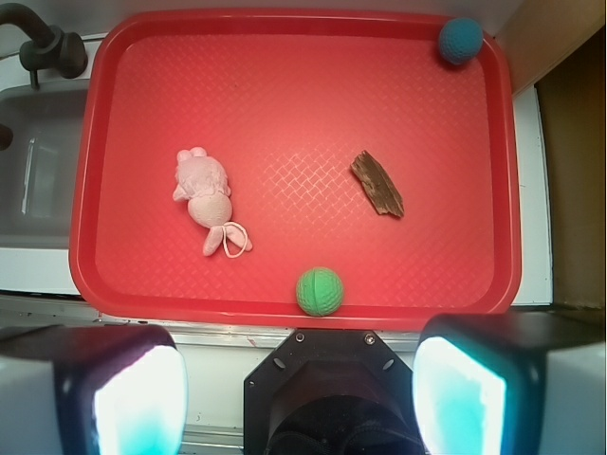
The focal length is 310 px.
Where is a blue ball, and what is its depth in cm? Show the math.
Pixel: (461, 40)
Endpoints: (438, 42), (483, 42)
Span in the image = 483 - 438 = 45 px
Actual span ≈ 4.5 cm
Distance = focal length · actual span / span in the image = 310 · 4.5 / 45 = 31.0 cm
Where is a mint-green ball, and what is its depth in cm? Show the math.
Pixel: (320, 290)
Endpoints: (320, 267), (320, 316)
Span in the image = 316 - 267 = 49 px
Actual span ≈ 4.3 cm
Distance = focal length · actual span / span in the image = 310 · 4.3 / 49 = 27.2 cm
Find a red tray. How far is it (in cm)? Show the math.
Pixel: (285, 104)
Endpoints: (80, 161), (517, 175)
Span in the image = √((517 - 80)² + (175 - 161)²) = 437 px
Actual span ≈ 44.8 cm
Distance = focal length · actual span / span in the image = 310 · 44.8 / 437 = 31.8 cm
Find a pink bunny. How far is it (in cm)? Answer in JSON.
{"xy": [205, 194], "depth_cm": 29.7}
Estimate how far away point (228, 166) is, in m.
0.323
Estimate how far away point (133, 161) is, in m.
0.324
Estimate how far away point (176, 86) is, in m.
0.330
